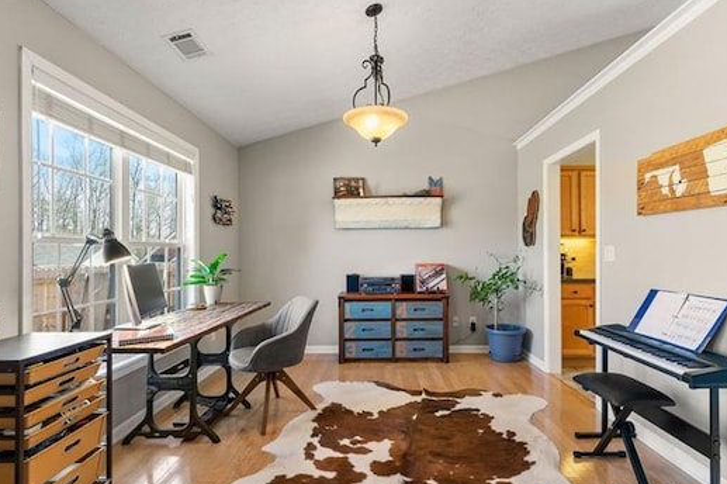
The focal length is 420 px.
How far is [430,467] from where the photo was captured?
7.55 feet

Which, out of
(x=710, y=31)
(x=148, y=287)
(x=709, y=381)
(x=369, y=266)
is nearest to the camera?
(x=709, y=381)

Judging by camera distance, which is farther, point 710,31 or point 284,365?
point 284,365

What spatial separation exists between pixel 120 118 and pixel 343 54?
1.77m

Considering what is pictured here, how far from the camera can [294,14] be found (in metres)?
2.89

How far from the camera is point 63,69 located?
243 centimetres

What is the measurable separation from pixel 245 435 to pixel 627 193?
306 centimetres

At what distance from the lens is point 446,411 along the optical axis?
10.3 feet

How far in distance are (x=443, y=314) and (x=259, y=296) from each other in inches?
89.2

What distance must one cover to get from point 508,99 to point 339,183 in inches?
88.8

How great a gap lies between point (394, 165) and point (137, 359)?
3.41 m

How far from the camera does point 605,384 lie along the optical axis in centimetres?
226

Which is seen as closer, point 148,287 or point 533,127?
point 148,287

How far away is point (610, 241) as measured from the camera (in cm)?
302

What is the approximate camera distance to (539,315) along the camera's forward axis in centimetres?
437

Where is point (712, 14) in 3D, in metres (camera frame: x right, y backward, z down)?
(1.78, -2.15, -1.15)

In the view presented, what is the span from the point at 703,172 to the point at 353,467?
244 centimetres

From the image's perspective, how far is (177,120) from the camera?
3772mm

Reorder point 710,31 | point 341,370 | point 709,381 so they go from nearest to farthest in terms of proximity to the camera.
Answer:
point 709,381 < point 710,31 < point 341,370

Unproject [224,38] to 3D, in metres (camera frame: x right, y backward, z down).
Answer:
(-0.94, -2.98, -1.37)

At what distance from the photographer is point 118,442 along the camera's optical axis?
273cm

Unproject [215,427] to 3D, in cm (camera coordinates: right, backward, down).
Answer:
(-105, -298, 132)

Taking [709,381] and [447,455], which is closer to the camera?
[709,381]
